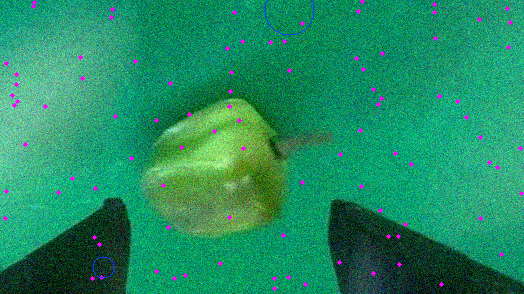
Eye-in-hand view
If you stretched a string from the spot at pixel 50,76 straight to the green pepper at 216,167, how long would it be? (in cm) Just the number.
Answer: 4.6
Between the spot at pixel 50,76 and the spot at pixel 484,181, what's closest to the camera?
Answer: spot at pixel 50,76
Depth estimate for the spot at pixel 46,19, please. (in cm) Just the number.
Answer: 9.7
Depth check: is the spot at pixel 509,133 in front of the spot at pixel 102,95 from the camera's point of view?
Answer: no
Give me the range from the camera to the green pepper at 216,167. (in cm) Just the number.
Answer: 10.3
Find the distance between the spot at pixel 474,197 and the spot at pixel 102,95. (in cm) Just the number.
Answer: 11.7
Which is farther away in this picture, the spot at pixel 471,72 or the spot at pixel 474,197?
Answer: spot at pixel 474,197
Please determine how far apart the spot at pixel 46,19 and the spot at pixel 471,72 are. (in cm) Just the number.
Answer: 10.5
